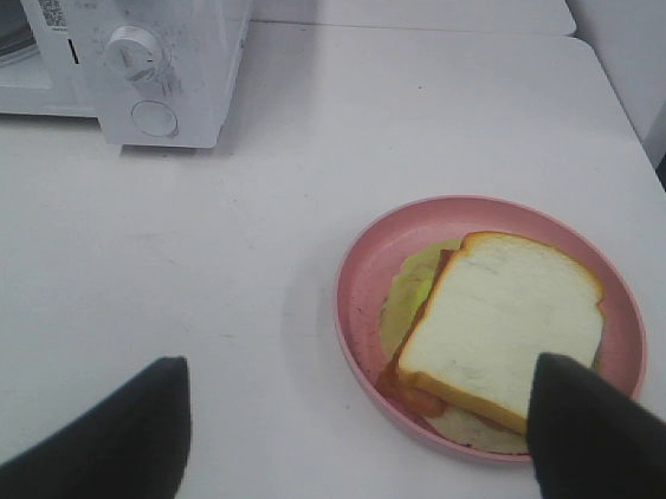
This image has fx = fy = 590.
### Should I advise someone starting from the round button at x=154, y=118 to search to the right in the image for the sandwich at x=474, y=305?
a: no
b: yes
b: yes

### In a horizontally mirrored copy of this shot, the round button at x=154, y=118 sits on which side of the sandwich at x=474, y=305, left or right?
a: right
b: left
a: right

